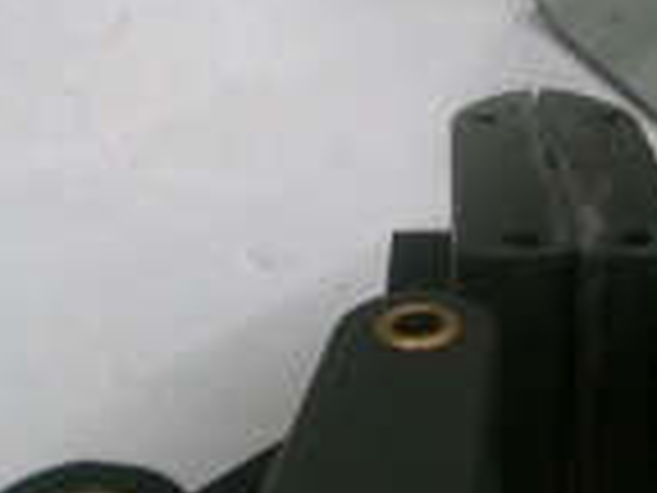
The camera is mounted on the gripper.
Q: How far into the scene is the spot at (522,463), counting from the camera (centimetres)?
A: Depth: 8 centimetres.
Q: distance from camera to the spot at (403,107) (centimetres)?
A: It's 16 centimetres away.
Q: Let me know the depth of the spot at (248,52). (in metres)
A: The camera is 0.16 metres from the spot at (248,52).
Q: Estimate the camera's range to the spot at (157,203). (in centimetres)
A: About 14 centimetres from the camera.
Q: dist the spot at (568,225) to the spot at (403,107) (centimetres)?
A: About 7 centimetres.
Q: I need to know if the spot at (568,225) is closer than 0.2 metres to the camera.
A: Yes
